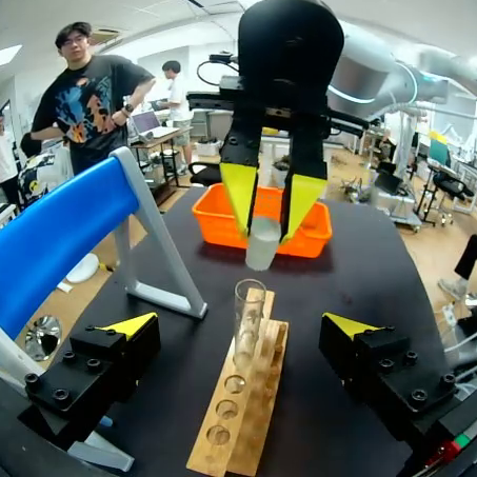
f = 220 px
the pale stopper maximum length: 31 mm
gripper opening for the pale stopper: 17 mm
